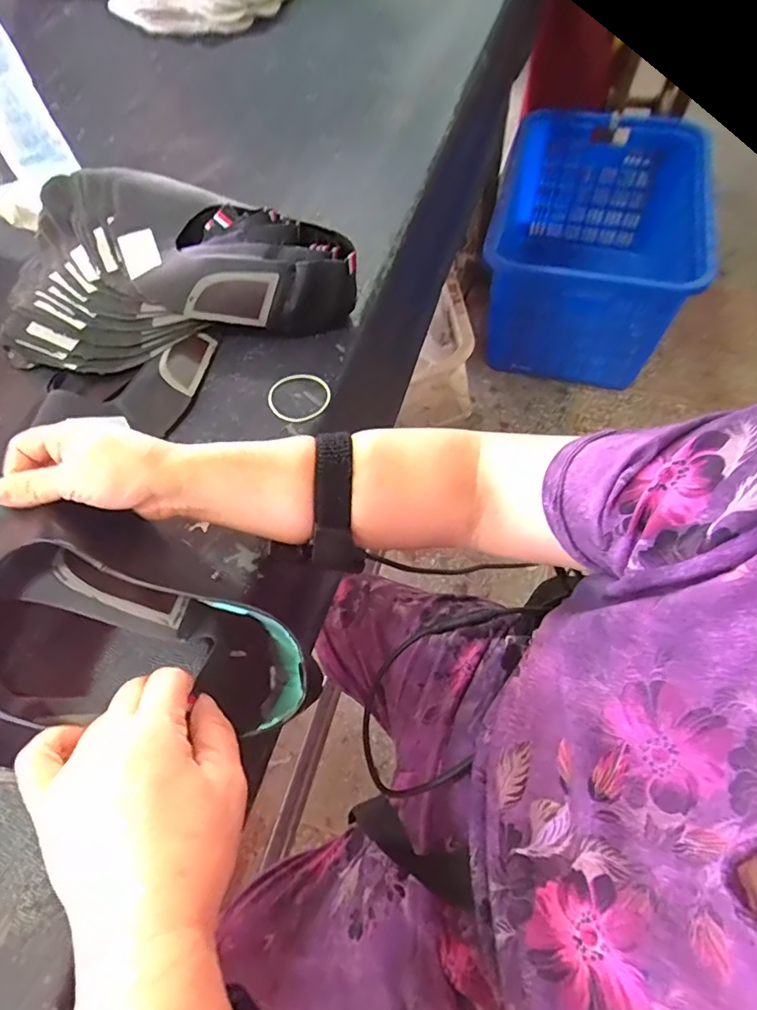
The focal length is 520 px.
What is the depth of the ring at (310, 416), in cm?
43.2
